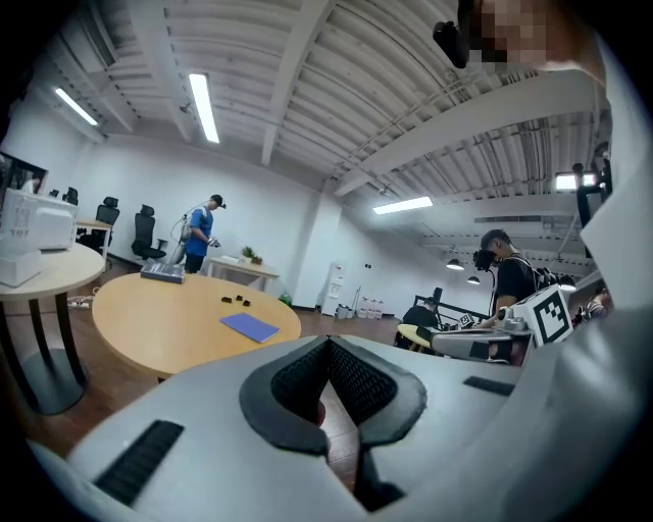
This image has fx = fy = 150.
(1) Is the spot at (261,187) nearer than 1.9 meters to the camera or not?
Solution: no
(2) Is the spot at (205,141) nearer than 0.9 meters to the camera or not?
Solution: no
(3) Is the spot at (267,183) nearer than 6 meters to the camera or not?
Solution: yes
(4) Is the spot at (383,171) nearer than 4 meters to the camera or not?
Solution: yes
